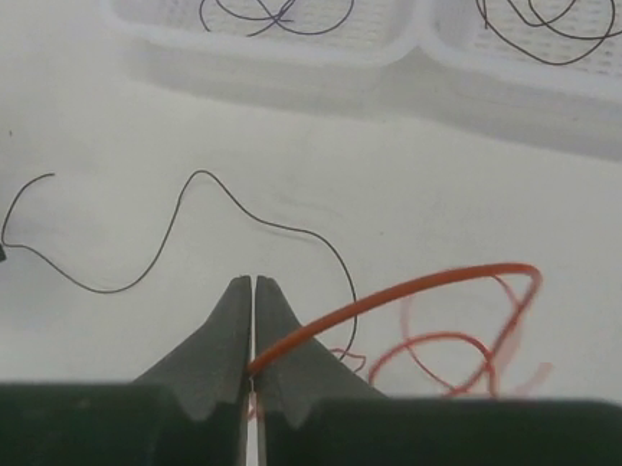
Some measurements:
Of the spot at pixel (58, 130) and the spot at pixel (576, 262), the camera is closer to the spot at pixel (576, 262).
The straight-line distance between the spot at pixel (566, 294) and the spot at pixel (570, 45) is 210mm.
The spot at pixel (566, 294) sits 435mm from the camera.
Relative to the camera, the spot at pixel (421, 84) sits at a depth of 503mm.
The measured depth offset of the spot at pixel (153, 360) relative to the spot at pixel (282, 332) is 353mm.
